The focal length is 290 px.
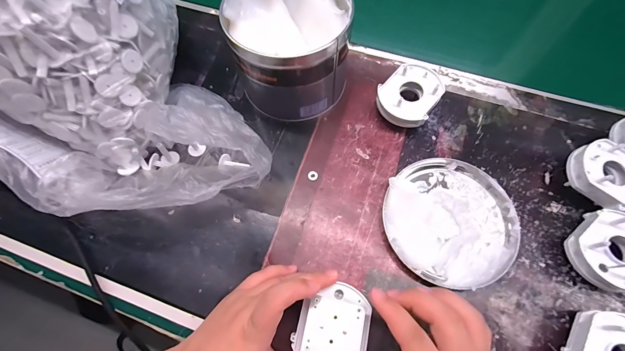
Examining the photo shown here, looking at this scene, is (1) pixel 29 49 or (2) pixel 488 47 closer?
(1) pixel 29 49

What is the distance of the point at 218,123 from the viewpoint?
26.3 cm

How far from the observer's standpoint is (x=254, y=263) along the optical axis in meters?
0.281

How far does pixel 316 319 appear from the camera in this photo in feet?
0.737

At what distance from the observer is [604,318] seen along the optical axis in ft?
0.784

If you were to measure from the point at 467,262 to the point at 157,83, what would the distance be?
0.357m

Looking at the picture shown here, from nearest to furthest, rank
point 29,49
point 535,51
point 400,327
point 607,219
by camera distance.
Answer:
point 400,327, point 29,49, point 607,219, point 535,51

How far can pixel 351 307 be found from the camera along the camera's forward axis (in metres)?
0.225

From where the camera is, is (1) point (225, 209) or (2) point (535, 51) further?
(2) point (535, 51)

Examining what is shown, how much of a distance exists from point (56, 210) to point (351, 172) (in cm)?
28.4

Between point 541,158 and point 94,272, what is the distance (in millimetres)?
480

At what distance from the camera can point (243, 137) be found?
0.882 feet

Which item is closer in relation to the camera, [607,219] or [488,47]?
[607,219]

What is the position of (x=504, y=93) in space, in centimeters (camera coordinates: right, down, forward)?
(23.6, -10.1, 35.2)

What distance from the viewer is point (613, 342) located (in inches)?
8.91

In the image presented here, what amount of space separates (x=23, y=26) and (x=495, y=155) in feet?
1.444

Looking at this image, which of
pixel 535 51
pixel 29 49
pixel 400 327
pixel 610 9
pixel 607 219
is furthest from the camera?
pixel 535 51

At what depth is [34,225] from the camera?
30.1 cm

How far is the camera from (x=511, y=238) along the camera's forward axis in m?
0.281

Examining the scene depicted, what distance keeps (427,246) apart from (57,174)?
0.357 metres

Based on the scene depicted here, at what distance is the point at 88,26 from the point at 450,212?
37.0 cm

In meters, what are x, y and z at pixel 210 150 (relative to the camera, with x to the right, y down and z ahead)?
(-0.117, -0.029, 0.327)

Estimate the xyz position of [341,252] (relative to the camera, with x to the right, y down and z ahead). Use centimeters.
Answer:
(2.8, 7.6, 28.5)
